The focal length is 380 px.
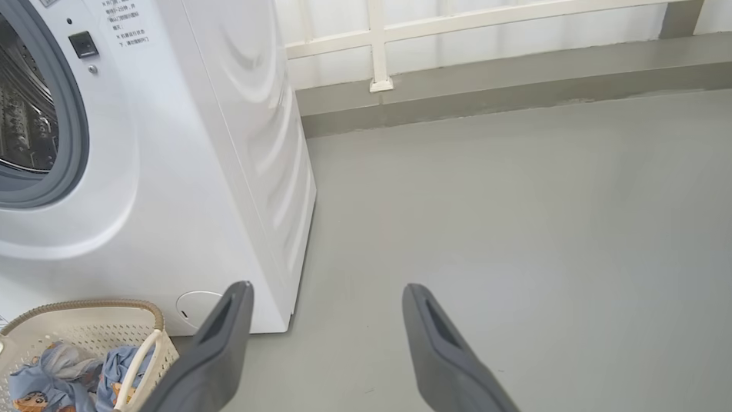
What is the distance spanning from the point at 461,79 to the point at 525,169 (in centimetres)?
40.9

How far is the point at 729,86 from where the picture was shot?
1006mm

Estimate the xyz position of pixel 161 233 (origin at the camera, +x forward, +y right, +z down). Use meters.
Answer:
(0.438, -0.250, 0.033)

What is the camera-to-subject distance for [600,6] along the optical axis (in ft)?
3.35

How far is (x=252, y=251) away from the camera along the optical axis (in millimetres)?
456

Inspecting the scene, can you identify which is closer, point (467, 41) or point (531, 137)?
point (531, 137)

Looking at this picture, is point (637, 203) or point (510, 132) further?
point (510, 132)

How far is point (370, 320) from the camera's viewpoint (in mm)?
582

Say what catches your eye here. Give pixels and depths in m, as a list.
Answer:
- clothes (54, 400): 0.429 m

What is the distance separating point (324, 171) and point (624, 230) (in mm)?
624

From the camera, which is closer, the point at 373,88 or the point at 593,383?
the point at 593,383

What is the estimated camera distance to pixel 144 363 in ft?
1.50

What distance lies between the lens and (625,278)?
23.35 inches

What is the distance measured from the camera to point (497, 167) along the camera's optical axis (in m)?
0.88

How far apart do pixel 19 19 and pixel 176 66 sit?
6.09 inches

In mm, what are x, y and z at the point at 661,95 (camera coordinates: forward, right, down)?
(1025, 720, -269)

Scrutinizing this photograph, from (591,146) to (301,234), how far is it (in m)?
0.66

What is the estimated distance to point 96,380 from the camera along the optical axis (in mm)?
497
